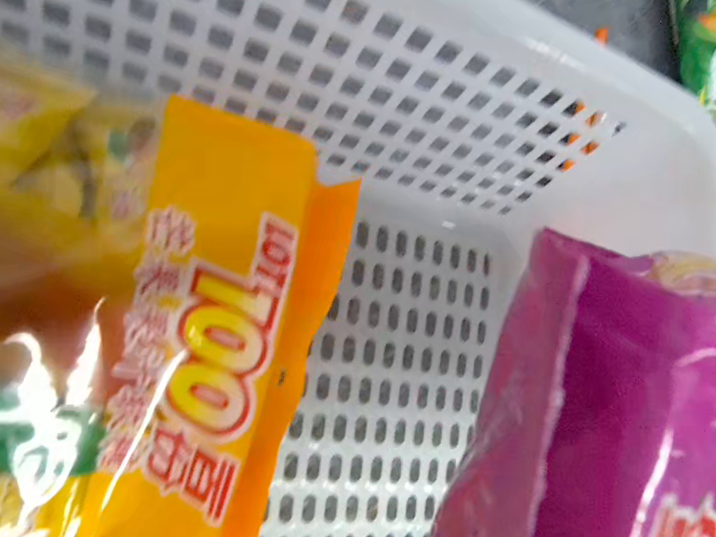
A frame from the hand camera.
Operator: What's the distance from my viewpoint to the point at 187,228 (mm)? Return JSON.
Robot: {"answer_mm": 182}
Operator: For this image, determine the depth of the point at 357,402. Report lengths in mm. Return JSON.
Robot: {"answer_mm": 265}
Operator: Measured from the camera, is the point at 424,121 farther than the point at 233,220? Return JSON.
Robot: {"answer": true}
